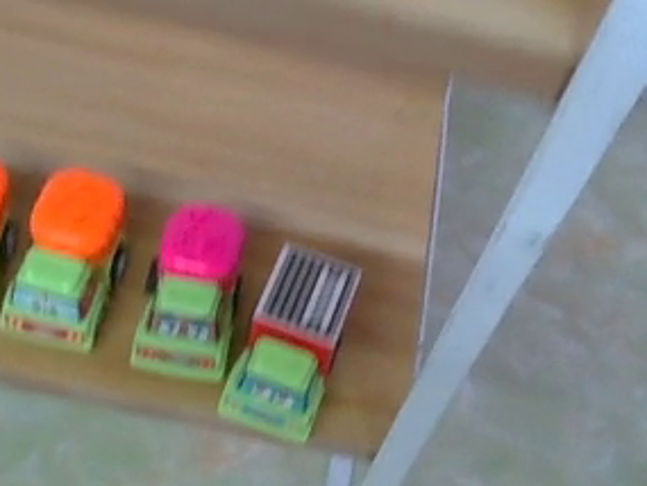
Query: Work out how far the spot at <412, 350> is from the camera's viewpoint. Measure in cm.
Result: 30.8 centimeters
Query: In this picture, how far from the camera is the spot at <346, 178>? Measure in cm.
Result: 34.9 centimeters
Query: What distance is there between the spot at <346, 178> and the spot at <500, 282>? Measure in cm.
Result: 16.3 centimeters
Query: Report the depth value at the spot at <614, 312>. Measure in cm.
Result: 53.1 centimeters
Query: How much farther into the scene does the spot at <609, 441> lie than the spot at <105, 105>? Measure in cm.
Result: 13.1 centimeters
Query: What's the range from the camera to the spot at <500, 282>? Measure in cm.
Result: 19.2 centimeters
